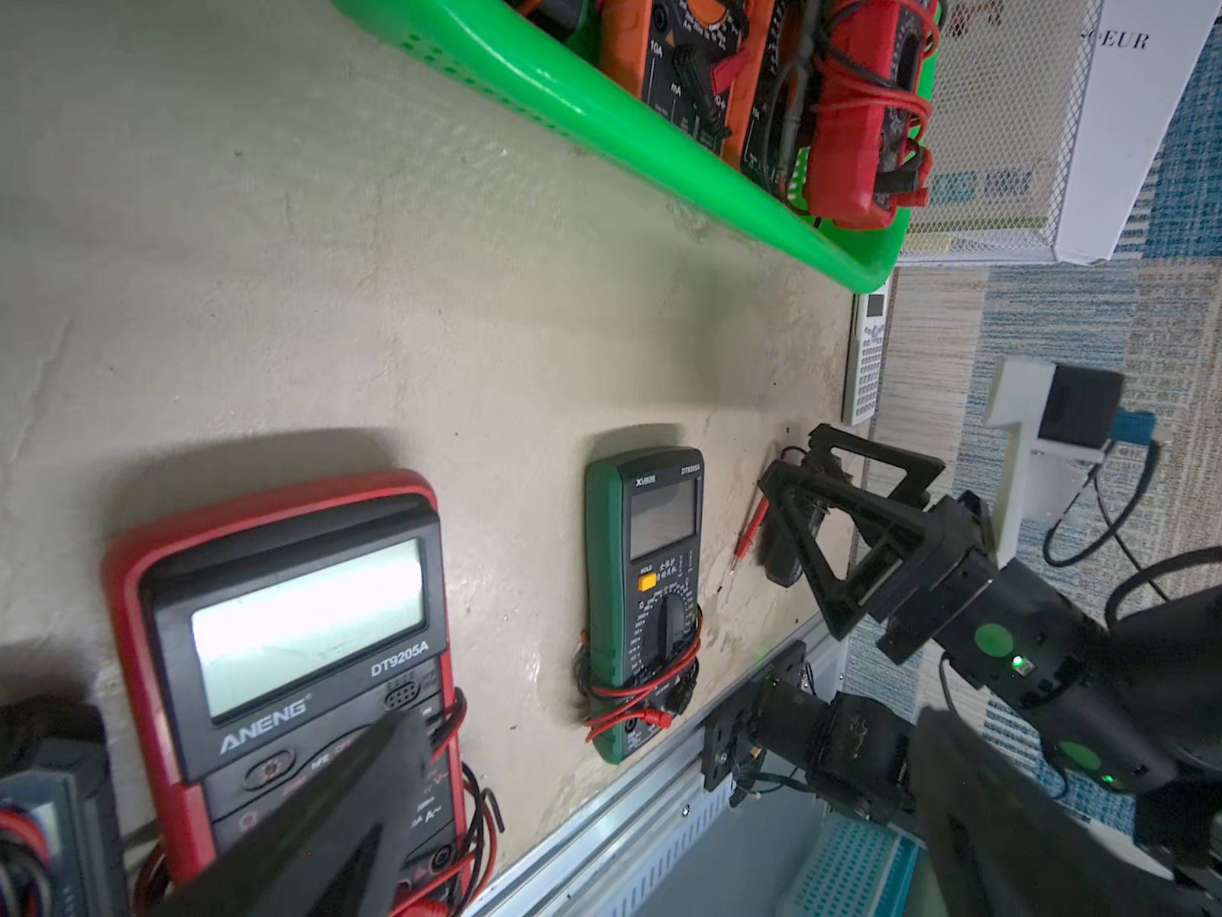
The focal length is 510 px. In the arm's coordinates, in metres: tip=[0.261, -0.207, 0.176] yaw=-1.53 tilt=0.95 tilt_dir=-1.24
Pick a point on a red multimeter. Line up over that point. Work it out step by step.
Red multimeter: at (281, 636)
Spot straight below the gripper: (366, 554)
Error right in the image ≈ -0.026 m
Error up in the image ≈ -0.016 m
Image right, in the arm's axes = (cos(yaw), sin(yaw)) = (cos(-1.53), sin(-1.53)) = (0.041, -0.999)
Image up, in the arm's axes = (-sin(yaw), cos(yaw)) = (0.999, 0.041)
Move = error right · image right + error up · image up = -0.026 · (0.041, -0.999) + (-0.016) · (0.999, 0.041) = (-0.017, 0.025) m
Goal = tip + move = (0.261, -0.207) + (-0.017, 0.025) = (0.244, -0.182) m
Length of the move = √((-0.017)² + 0.025²) = 0.030 m
Lined up before moving (within 0.02 m)? 0.030 ≥ 0.02, so no
